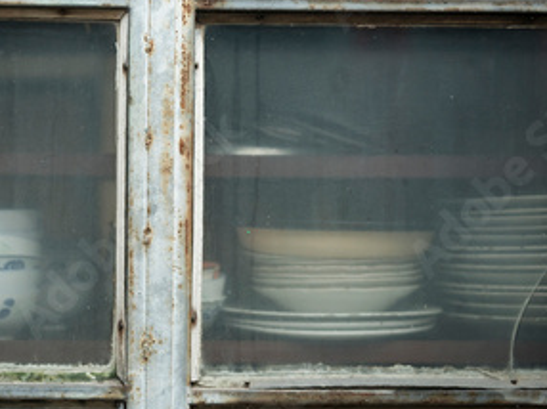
<question>Given 230 cm, is the white bowl @ (335, 243) nearer the camera than that?
(a) No (b) Yes</question>
<answer>(b)</answer>
<question>Determine whether the stack of white plate @ (333, 323) is positioned at a distance of less than 300 cm from the camera.
(a) No (b) Yes</question>
<answer>(b)</answer>
<question>Please determine how far apart the white bowl @ (335, 243) and the point at (50, 237) are.
(a) 19 cm (b) 10 cm (c) 34 cm</question>
<answer>(c)</answer>
<question>distance camera the white plate @ (335, 333)
(a) 128 cm (b) 234 cm</question>
<answer>(a)</answer>
<question>Estimate the camera's range to the point at (404, 12).
(a) 127 cm (b) 61 cm (c) 29 cm</question>
<answer>(a)</answer>
<question>Looking at this photo, what's the depth of the point at (318, 396)?
(a) 61 cm (b) 126 cm</question>
<answer>(b)</answer>
<question>Check whether the distance from the camera to the point at (50, 237) is below 200 cm.
(a) Yes (b) No</question>
<answer>(a)</answer>
